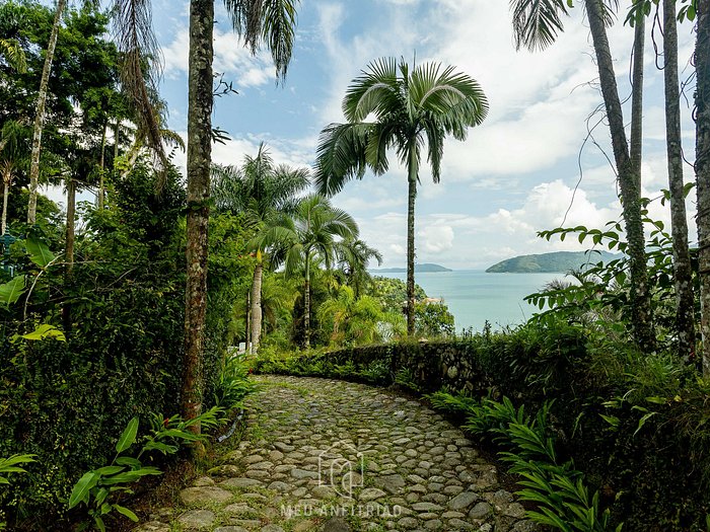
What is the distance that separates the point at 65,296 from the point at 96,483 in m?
1.26

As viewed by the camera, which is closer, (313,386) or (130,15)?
(130,15)

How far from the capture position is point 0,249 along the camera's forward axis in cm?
273

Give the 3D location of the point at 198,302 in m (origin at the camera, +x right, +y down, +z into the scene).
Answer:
(-1.43, 0.33, 3.26)

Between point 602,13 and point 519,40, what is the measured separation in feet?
7.91

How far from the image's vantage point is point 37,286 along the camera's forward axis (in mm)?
2435

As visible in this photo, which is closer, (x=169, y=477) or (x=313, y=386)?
(x=169, y=477)

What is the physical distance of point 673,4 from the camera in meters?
2.75

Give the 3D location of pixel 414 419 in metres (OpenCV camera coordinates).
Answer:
(0.81, 2.11, 5.06)

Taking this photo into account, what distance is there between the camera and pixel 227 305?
436 cm

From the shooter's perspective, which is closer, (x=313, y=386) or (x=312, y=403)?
(x=312, y=403)

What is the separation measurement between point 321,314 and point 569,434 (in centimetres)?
1686

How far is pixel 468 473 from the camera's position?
3.43m

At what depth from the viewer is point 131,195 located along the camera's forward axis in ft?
12.5

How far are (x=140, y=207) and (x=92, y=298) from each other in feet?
5.08

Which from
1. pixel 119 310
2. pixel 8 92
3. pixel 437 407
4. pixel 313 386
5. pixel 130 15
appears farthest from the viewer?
pixel 8 92

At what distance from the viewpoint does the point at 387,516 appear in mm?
2773

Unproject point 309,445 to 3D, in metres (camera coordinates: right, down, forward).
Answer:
(-0.52, 2.04, 4.13)

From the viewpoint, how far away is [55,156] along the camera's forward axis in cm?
1504

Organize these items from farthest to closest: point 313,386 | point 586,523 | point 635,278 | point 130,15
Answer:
1. point 313,386
2. point 130,15
3. point 635,278
4. point 586,523

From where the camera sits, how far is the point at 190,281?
10.7 ft

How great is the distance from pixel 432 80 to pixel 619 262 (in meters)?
7.77

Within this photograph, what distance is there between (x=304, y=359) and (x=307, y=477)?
23.5ft
